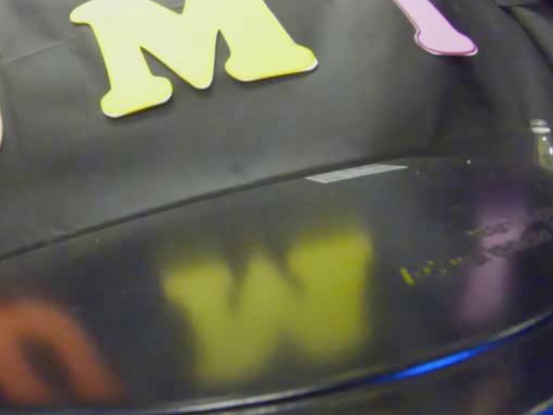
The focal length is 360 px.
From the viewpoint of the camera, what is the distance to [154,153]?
50.7 centimetres

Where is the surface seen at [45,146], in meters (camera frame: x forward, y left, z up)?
(0.474, 0.357, 0.129)

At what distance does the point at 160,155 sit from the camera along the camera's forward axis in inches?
20.02

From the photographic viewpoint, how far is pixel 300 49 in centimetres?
54.4

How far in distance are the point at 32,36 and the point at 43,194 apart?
35.7 cm

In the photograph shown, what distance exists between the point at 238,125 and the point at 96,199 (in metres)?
0.256

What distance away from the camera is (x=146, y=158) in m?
0.505

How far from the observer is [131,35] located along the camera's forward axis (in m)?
0.500

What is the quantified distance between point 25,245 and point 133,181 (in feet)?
0.736

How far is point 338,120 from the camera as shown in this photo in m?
0.545

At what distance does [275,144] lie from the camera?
0.534 meters

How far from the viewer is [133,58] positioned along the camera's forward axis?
0.502 meters

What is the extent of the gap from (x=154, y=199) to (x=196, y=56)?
27.8 cm

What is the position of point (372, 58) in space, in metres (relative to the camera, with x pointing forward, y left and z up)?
(0.553, -0.193, 0.293)

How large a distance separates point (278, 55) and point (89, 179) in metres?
0.387

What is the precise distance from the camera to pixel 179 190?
1.682ft

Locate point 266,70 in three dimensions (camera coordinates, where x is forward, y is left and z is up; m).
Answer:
(0.536, -0.004, 0.249)

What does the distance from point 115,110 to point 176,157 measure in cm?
13.2
